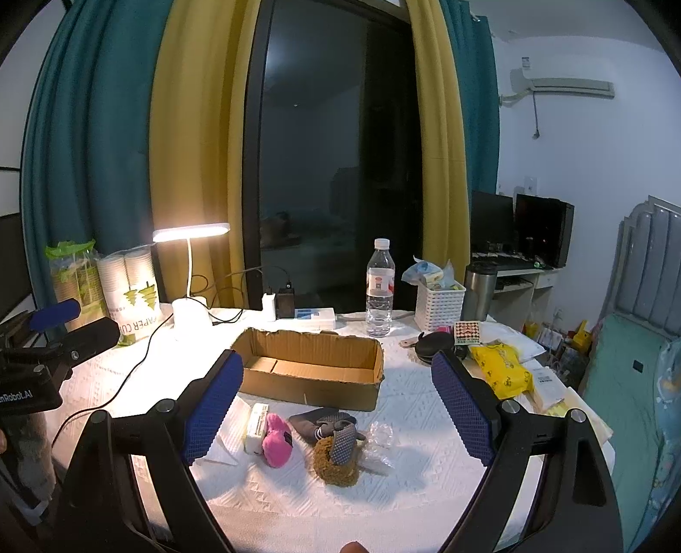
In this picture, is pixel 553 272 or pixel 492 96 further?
pixel 553 272

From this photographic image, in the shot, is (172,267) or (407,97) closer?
(172,267)

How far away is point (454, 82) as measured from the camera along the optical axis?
2.947 ft

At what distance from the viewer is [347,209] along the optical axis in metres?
1.164

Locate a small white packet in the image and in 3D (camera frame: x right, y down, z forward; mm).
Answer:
(257, 429), at (-107, 198, 292)

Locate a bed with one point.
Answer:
(634, 383)

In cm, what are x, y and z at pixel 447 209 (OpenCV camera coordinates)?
(46.2, -29.0, 106.3)

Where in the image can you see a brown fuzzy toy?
(334, 461)

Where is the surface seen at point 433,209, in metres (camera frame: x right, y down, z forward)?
(0.402, -0.290, 1.071)

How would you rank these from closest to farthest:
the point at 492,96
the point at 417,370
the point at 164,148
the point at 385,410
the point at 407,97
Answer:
1. the point at 385,410
2. the point at 417,370
3. the point at 164,148
4. the point at 407,97
5. the point at 492,96

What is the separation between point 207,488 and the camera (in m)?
0.221

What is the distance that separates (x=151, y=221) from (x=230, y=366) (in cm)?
79.9

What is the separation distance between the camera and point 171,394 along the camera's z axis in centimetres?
36.9

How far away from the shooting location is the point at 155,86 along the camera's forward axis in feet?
1.598

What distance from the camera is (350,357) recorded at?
1.606 ft

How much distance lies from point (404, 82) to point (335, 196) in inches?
30.77

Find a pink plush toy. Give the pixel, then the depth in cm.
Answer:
(276, 439), 28.2 cm

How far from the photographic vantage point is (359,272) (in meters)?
1.277

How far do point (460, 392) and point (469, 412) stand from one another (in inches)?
0.40

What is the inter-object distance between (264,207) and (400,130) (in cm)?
81.5

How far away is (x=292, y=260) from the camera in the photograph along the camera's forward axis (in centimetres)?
109.7
